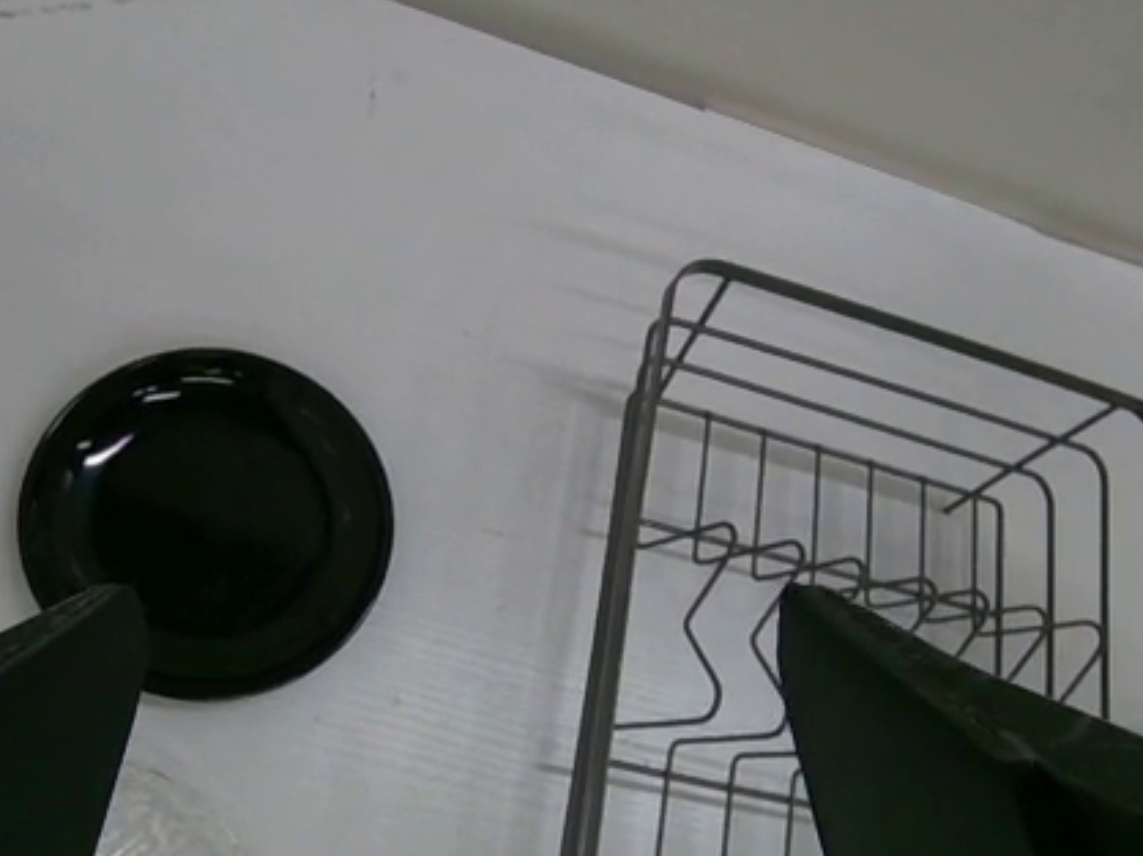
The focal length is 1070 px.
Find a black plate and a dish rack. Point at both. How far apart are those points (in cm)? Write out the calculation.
Black plate: at (209, 482), depth ≈ 45.2 cm
Dish rack: at (988, 496), depth ≈ 57.0 cm
Difference across the image ≈ 38.5 cm
Depth difference = 57.0 - 45.2 = 11.8 cm
Total distance = sqrt(difference across the image^2 + depth difference^2) = sqrt(38.5^2 + 11.8^2) = 40.3 cm
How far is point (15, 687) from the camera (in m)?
0.113
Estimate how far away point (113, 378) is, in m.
0.445
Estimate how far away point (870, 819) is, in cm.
11.5
